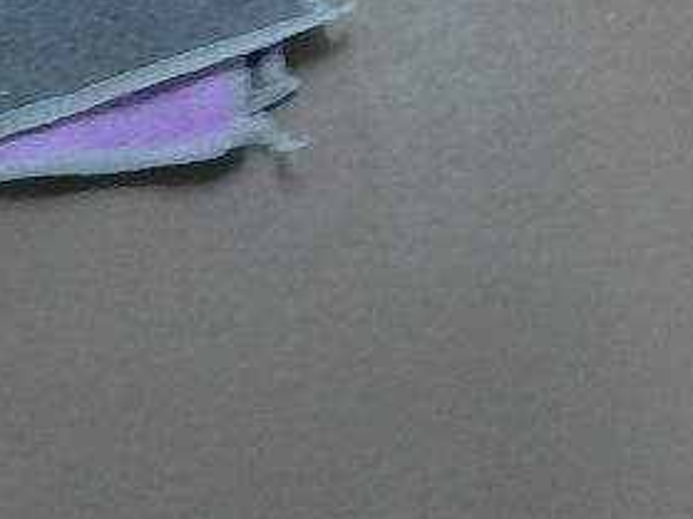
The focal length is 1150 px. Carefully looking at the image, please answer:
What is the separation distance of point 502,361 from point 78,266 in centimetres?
10.2

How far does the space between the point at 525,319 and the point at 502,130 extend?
0.150 feet

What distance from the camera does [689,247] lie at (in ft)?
0.913

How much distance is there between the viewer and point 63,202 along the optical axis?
274 millimetres

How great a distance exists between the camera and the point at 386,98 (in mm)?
282

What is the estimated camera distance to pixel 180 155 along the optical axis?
0.891 feet

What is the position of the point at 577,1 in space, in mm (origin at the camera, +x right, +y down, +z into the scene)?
(56, -63, 288)

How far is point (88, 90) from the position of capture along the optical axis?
270 millimetres

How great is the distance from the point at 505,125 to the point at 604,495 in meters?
0.088

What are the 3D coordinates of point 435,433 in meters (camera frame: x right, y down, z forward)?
(0.020, 0.040, 0.268)

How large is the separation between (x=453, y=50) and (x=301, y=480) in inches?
4.31

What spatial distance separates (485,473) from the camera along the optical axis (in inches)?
10.50

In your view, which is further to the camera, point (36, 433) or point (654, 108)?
point (654, 108)

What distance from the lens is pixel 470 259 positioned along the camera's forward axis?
0.276 meters

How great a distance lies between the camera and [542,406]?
0.270 meters

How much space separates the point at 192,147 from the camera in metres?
0.272

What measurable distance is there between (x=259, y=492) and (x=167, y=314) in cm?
4.7

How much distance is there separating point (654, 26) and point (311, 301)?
107 millimetres

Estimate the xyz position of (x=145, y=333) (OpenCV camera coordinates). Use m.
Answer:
(-0.048, 0.018, 0.269)
